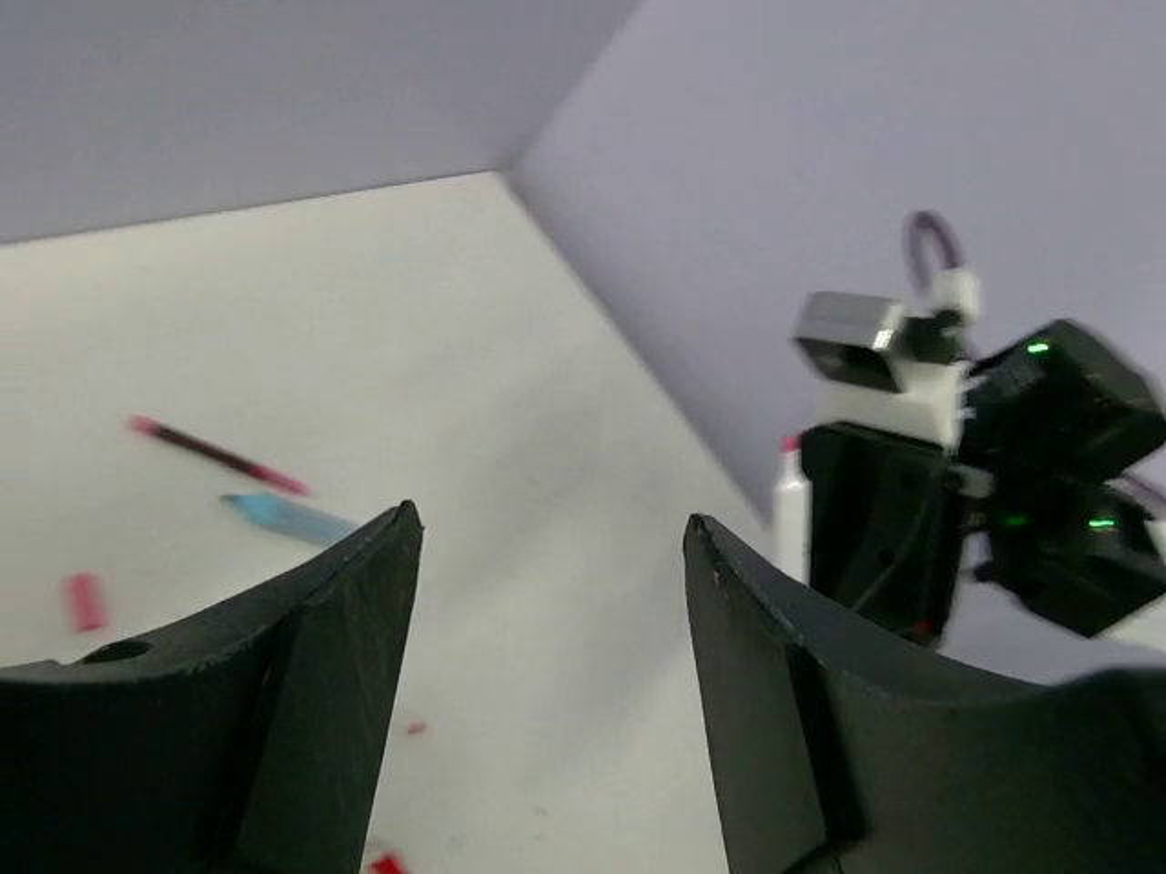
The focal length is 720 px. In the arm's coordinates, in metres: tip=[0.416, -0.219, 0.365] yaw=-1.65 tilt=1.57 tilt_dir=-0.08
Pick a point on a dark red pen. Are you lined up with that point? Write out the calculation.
Dark red pen: at (139, 423)
Spot straight below the gripper: (170, 815)
Offset right in the picture: about -0.096 m
Offset up in the picture: about 0.212 m
Picture right, in the arm's axes = (cos(yaw), sin(yaw)) = (cos(-1.65), sin(-1.65)) = (-0.079, -0.997)
Picture up, in the arm's axes = (-sin(yaw), cos(yaw)) = (0.997, -0.079)
Move = offset right * picture right + offset up * picture up = -0.096 * (-0.079, -0.997) + 0.212 * (0.997, -0.079) = (0.219, 0.079) m
Goal = tip + move = (0.416, -0.219) + (0.219, 0.079) = (0.635, -0.140) m
Distance to move = sqrt(0.219^2 + 0.079^2) = 0.233 m
Lined up (within 0.02 m)? 0.233 >= 0.02, so no
